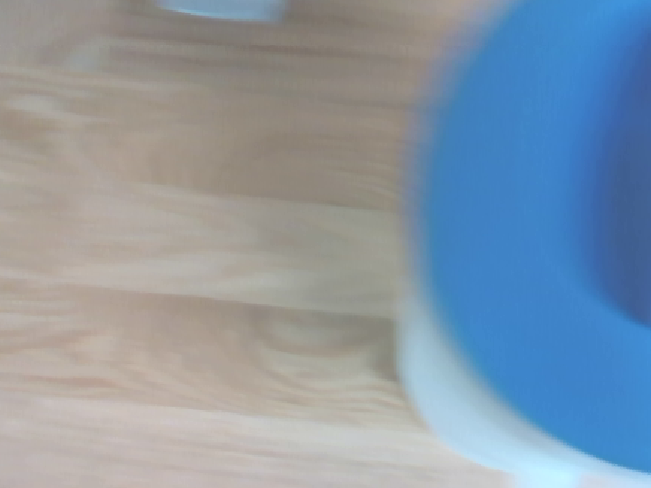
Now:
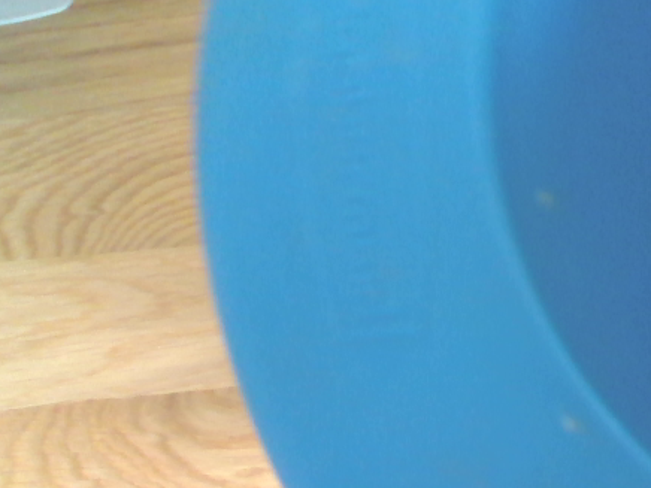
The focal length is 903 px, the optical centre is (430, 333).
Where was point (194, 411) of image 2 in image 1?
[273, 322]
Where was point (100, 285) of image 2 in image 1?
[225, 217]
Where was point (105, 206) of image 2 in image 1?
[242, 161]
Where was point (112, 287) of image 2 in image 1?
[234, 220]
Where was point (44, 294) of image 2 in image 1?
[183, 214]
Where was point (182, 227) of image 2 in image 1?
[294, 189]
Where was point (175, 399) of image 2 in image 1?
[263, 310]
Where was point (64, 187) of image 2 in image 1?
[217, 141]
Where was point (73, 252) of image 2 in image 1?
[212, 189]
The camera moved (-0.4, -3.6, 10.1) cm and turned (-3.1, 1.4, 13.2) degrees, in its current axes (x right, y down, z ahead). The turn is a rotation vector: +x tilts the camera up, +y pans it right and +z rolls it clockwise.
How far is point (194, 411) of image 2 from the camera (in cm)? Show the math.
Match in image 1: (273, 322)
Lens distortion: small
With the camera's turn undone = (273, 322) rotated by (3.1, -1.4, -13.2) degrees = (246, 312)
Disparity in y = 312 - 411 = -99 px
Pixels from centre = 312 - 333 = -21 px
Depth = (focal length * move down - pixels from centre * move ahead) / disparity = (903 * (-3.6) - (-21) * 10.1) / (-99) = (-3250.8 - (-212.1)) / (-99) = -3038.7 / (-99) = 30.7 cm
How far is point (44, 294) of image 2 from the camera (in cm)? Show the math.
Match in image 1: (183, 214)
Lens distortion: small
With the camera's turn undone = (183, 214) rotated by (3.1, -1.4, -13.2) degrees = (131, 226)
Disparity in x = 131 - 44 = 87 px
Pixels from centre = 131 - 430 = -299 px
Depth = (focal length * move right - pixels from centre * move ahead) / disparity = (903 * (-0.4) - (-299) * 10.1) / 87 = (-361.2 - (-3019.9)) / 87 = 2658.7 / 87 = 30.6 cm
